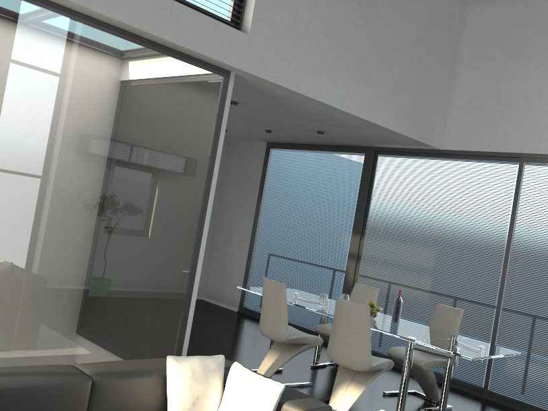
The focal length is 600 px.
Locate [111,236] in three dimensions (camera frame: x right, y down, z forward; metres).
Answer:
(-1.20, 0.23, 4.40)

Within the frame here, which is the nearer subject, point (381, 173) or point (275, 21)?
point (275, 21)

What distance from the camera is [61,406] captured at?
106 inches

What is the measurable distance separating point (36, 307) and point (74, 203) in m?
0.75

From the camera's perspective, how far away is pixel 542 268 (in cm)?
633

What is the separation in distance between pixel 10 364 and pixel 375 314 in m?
3.31

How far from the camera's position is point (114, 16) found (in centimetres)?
406

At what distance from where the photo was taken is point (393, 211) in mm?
7689

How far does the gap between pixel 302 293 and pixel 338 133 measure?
6.64 feet

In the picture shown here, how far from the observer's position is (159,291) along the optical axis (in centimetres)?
477

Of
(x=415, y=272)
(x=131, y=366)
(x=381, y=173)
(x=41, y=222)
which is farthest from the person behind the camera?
(x=381, y=173)

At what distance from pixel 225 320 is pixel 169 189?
161 inches

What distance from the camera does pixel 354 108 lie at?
605 cm

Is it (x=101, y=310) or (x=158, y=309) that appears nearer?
(x=101, y=310)

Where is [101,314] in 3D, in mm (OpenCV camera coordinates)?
(-1278, 805, 4413)

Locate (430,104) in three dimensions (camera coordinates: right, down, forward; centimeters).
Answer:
(183, -118, 705)

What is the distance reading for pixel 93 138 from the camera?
4214 millimetres

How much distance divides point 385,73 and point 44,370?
4.77 metres

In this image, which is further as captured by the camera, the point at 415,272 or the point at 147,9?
the point at 415,272

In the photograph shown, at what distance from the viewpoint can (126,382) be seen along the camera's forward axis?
294cm

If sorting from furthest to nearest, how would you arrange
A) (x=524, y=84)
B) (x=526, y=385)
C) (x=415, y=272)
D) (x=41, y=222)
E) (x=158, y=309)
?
1. (x=415, y=272)
2. (x=524, y=84)
3. (x=526, y=385)
4. (x=158, y=309)
5. (x=41, y=222)

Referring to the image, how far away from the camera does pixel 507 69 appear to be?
6.87 m

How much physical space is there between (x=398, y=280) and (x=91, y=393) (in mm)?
5244
